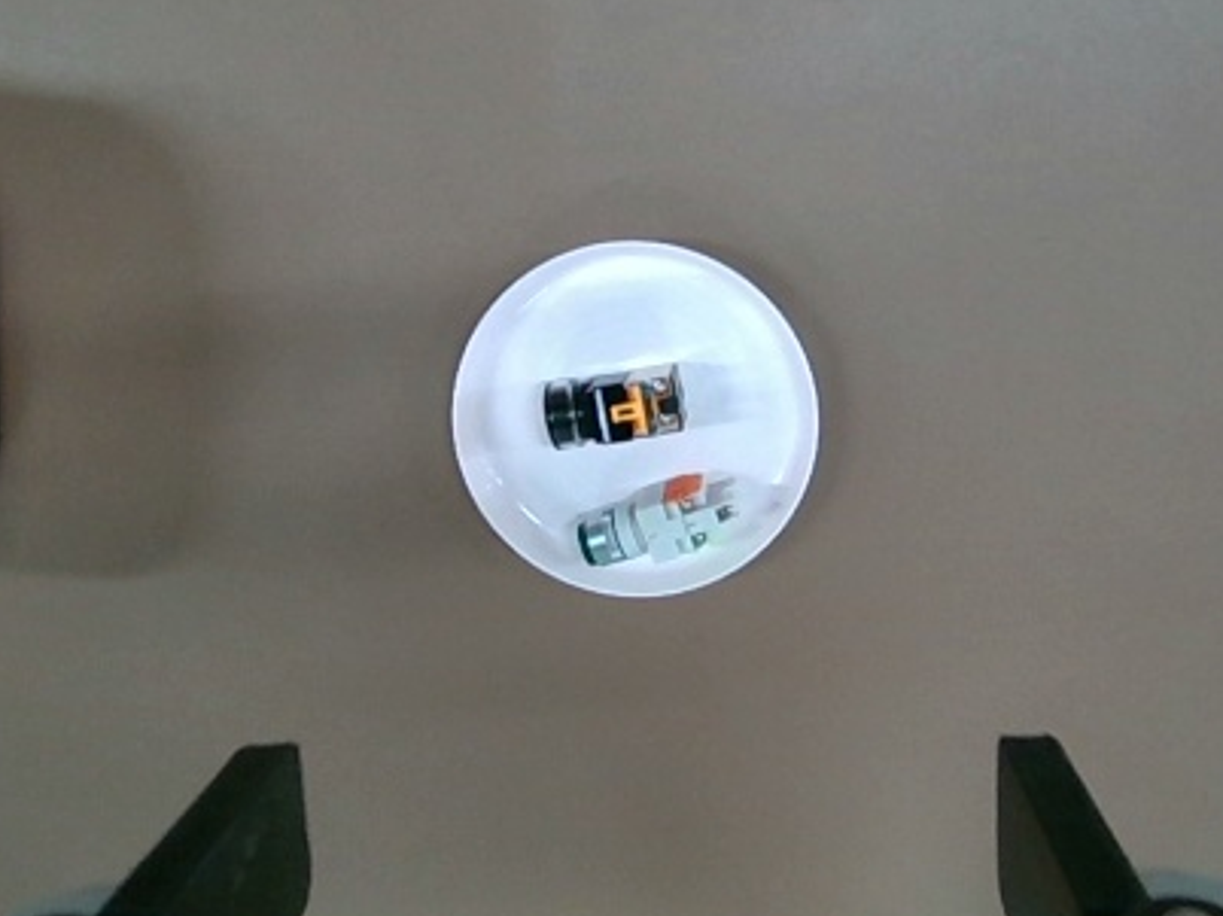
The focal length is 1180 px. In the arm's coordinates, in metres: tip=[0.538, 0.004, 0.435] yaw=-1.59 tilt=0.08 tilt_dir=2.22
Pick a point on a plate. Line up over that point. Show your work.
Plate: pixel (603, 314)
Spot straight below the gripper: (754, 308)
Error right in the image: about -0.076 m
Error up in the image: about -0.003 m
Image right, in the arm's axes = (cos(yaw), sin(yaw)) = (cos(-1.59), sin(-1.59)) = (-0.019, -1.000)
Image up, in the arm's axes = (-sin(yaw), cos(yaw)) = (1.000, -0.019)
Move = error right * image right + error up * image up = -0.076 * (-0.019, -1.000) + (-0.003) * (1.000, -0.019) = (-0.002, 0.076) m
New position = tip + move = (0.538, 0.004) + (-0.002, 0.076) = (0.536, 0.080) m
Distance to move = sqrt((-0.002)^2 + 0.076^2) = 0.076 m
Lined up to begin with (within 0.02 m)? 0.076 >= 0.02, so no
